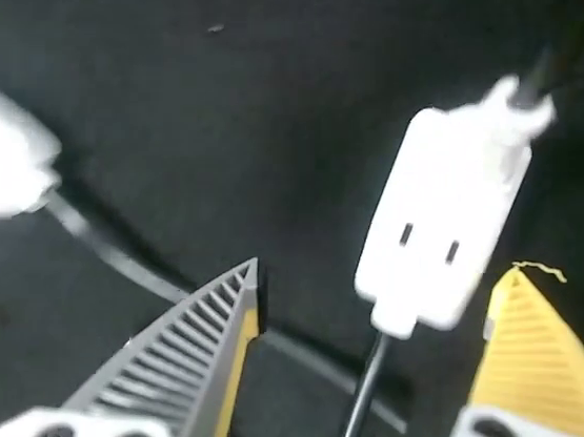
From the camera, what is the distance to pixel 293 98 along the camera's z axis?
0.140m

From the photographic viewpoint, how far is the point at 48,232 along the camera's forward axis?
0.518ft

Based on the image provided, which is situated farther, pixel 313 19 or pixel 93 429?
pixel 313 19

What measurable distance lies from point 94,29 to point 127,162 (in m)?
0.043

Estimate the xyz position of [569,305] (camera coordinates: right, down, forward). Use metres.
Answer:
(0.075, 0.023, 0.132)

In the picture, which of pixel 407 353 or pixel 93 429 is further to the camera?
pixel 407 353

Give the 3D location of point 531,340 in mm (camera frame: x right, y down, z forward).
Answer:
(47, 24, 96)

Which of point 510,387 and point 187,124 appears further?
point 187,124

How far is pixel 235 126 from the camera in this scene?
0.144 m

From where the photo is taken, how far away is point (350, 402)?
0.144m

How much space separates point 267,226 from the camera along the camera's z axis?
145mm

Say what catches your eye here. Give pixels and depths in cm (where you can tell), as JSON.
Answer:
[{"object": "dark cable", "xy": [366, 395]}, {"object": "outlet socket", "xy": [447, 211], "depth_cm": 11.5}]

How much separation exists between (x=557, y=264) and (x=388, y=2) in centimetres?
8.5

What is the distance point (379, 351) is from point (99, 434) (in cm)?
8.6

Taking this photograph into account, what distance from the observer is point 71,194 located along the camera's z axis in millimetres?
155

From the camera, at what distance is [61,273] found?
0.520ft

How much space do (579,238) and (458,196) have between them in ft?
0.139

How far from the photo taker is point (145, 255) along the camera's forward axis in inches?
6.01
